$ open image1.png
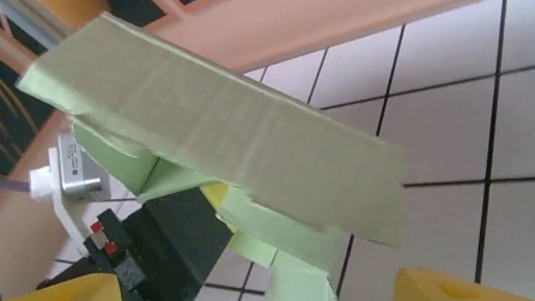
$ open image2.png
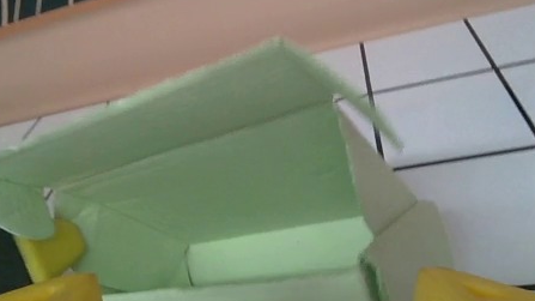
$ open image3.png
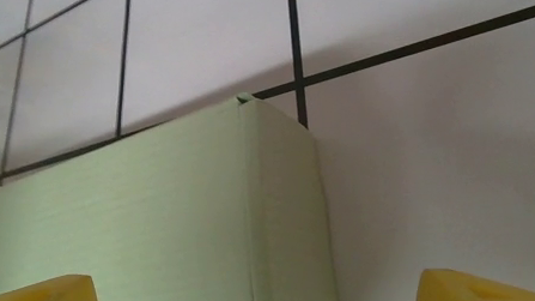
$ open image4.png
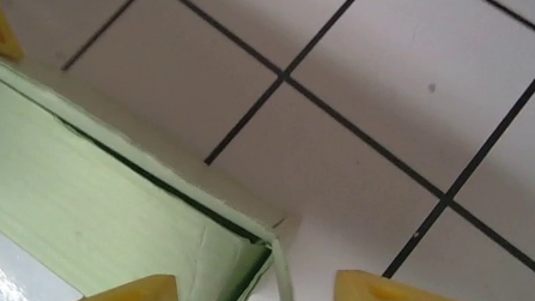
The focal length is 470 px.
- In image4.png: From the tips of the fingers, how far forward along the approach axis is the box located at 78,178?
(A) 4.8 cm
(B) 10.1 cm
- A
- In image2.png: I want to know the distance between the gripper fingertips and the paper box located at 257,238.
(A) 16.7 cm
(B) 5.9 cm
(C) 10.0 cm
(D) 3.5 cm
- A
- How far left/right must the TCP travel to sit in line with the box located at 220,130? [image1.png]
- Left by 0.8 cm.
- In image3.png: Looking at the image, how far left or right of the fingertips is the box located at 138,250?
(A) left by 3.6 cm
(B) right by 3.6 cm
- A
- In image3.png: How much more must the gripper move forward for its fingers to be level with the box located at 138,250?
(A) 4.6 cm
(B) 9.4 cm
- A
